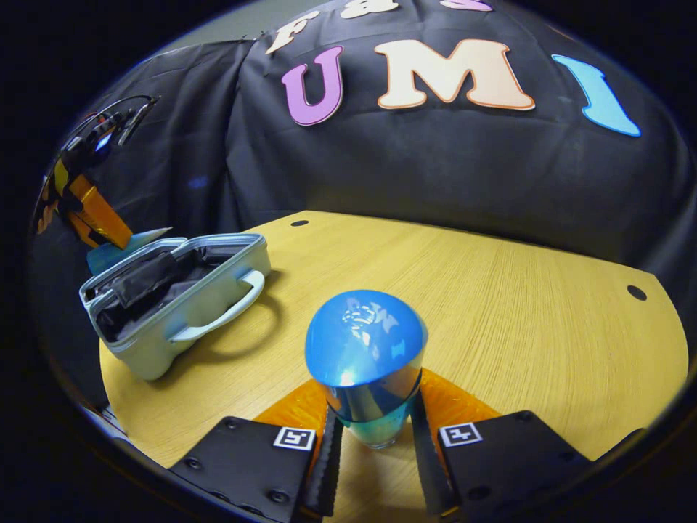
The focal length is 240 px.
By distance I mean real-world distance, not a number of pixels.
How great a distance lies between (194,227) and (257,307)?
0.901 m

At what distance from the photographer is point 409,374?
63 mm

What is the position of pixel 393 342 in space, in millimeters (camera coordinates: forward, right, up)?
(62, 13, -26)

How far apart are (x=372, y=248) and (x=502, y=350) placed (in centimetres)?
33.7

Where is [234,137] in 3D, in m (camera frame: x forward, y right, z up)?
(0.881, -0.574, 0.678)

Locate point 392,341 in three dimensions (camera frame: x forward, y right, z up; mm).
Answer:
(63, 12, -26)

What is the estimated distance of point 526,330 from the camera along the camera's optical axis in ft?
0.662

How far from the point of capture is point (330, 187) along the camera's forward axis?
28.18 inches

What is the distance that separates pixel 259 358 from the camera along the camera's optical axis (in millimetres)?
227

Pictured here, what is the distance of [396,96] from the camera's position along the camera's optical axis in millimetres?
439

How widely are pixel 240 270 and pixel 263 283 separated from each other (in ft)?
0.187

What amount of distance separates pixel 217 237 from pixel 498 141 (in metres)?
0.640

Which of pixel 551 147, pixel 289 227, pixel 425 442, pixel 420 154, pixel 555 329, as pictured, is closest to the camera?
pixel 425 442

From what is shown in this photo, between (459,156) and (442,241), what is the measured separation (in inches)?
9.19

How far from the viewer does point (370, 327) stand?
6.7 centimetres

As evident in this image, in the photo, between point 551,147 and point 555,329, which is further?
point 551,147

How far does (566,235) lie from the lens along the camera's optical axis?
0.358 metres

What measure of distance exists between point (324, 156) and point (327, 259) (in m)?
0.426

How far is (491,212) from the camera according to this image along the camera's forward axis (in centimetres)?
46.0

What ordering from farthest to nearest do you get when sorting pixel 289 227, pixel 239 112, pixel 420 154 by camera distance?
pixel 239 112 > pixel 289 227 > pixel 420 154

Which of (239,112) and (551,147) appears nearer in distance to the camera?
(551,147)

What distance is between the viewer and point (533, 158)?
33.7cm
